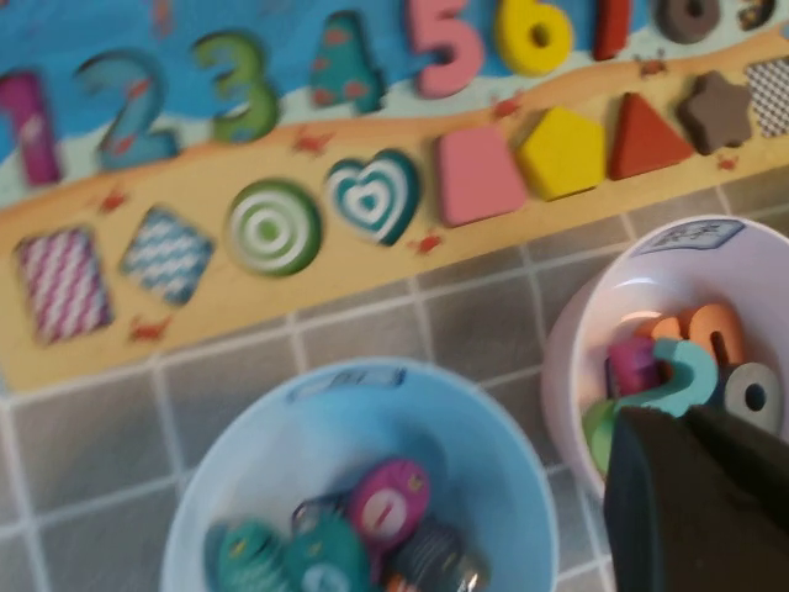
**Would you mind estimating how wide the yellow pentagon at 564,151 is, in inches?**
1.3

